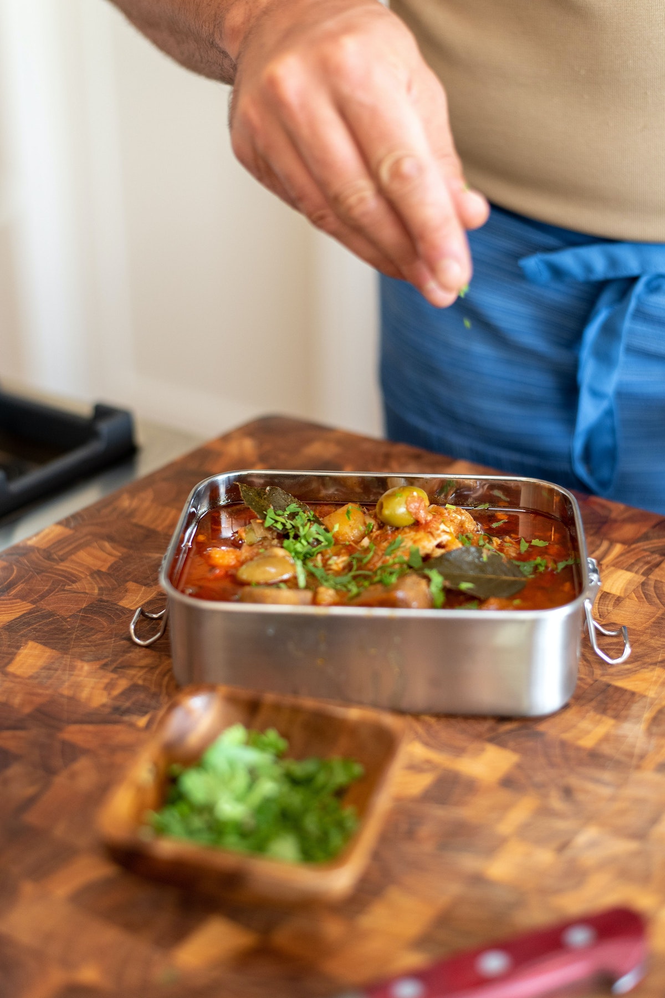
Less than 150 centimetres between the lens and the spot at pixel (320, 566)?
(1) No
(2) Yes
2
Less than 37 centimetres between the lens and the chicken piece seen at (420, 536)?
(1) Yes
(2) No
2
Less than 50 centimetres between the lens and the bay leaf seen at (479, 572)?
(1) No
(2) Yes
1
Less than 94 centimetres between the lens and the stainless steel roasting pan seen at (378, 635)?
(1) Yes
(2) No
1
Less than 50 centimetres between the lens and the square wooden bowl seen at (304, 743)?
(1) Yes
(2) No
2
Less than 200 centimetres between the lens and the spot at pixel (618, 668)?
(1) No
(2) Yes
2
